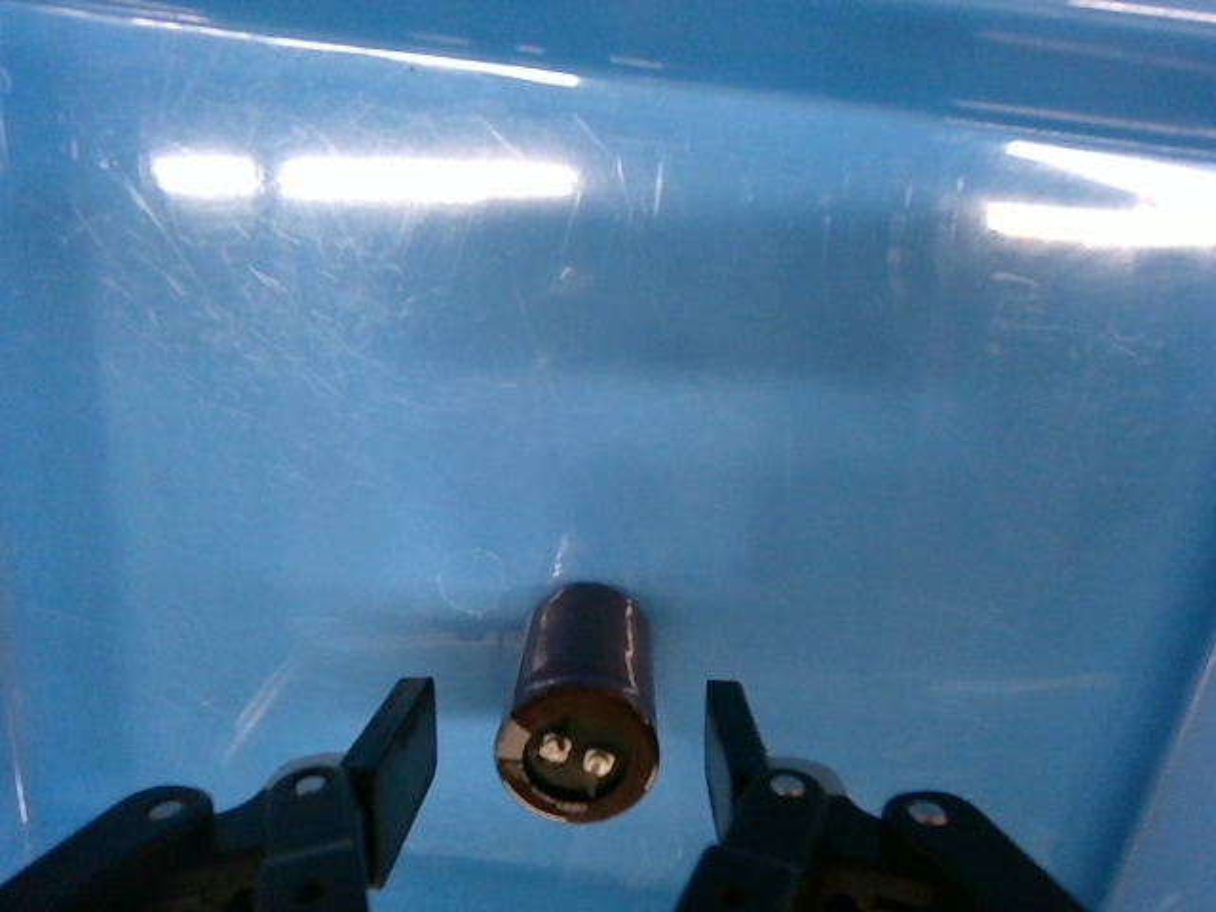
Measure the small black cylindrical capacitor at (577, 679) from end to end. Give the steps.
True size ≈ 4.9 cm
Opposite edges: (577, 584), (577, 821)
Size in the image = 821 − 584 = 237 px
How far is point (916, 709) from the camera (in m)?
0.177
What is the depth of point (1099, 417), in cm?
15.6
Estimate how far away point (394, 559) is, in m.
0.167
